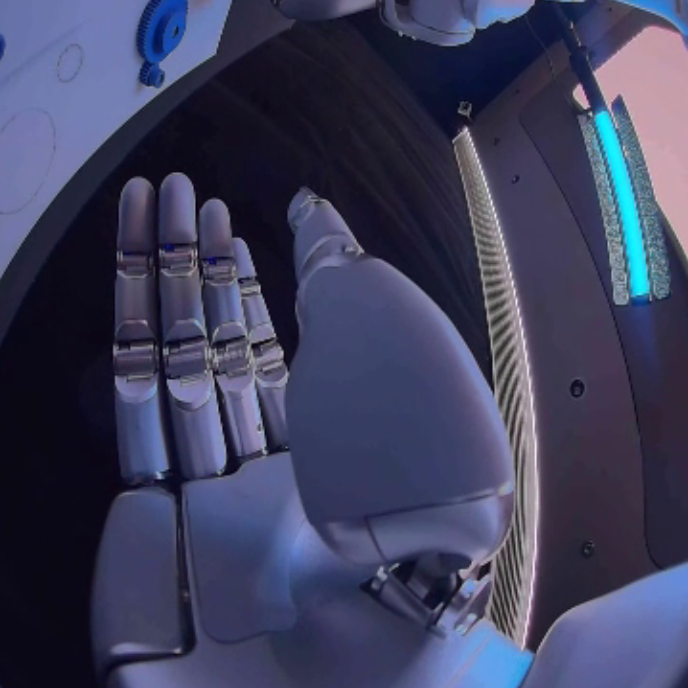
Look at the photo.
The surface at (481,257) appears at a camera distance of 72.9 in.
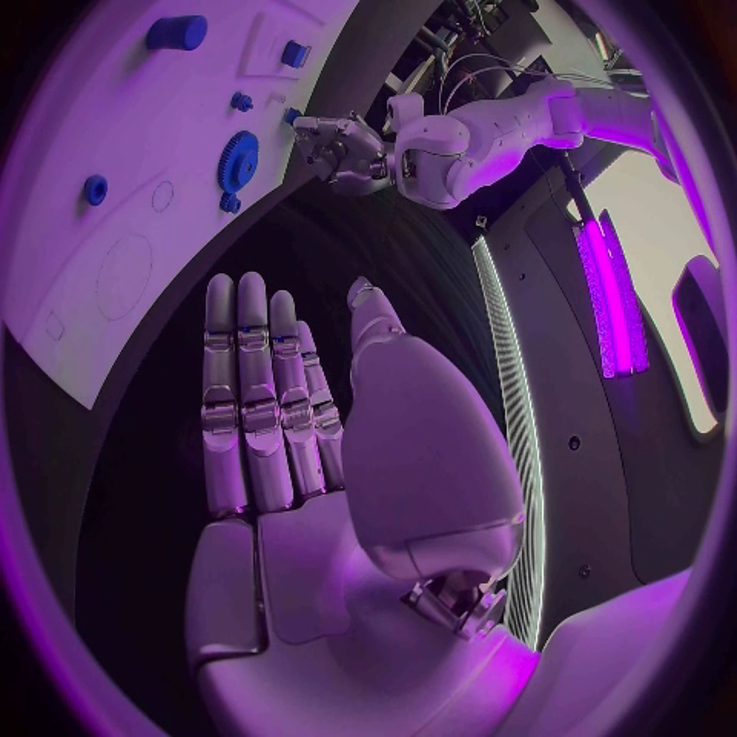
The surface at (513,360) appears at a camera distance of 60.2 in.
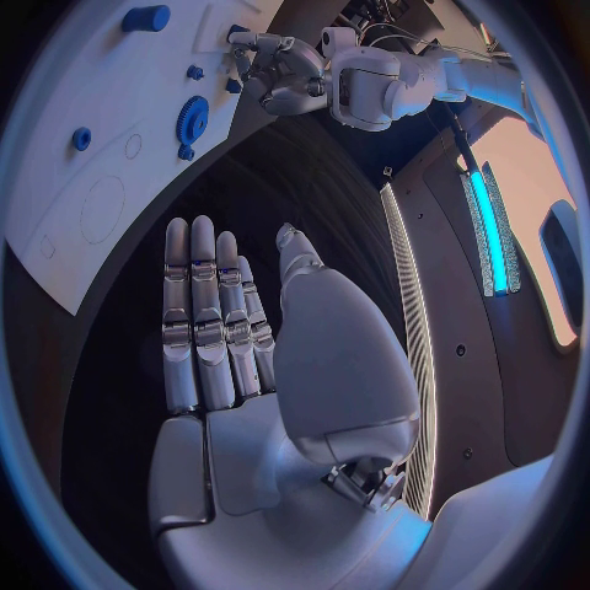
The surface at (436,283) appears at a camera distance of 49.8 in.
